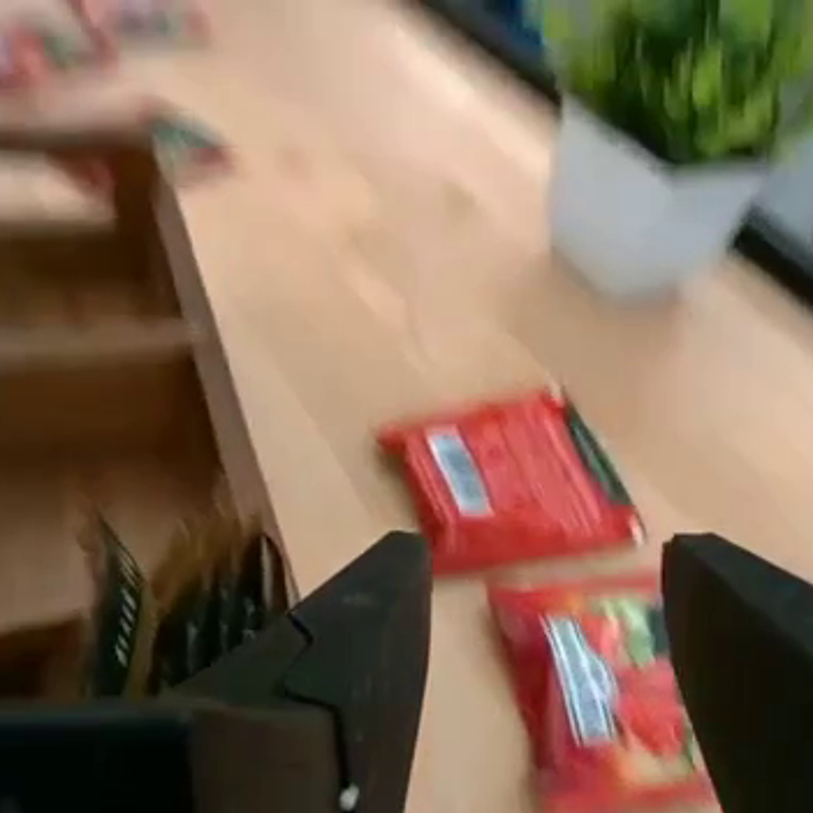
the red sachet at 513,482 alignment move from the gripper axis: 0.002 metres right, then 0.055 metres down
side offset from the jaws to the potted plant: 0.065 metres right
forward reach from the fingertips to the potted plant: 0.180 metres
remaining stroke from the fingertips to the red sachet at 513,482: 0.136 metres
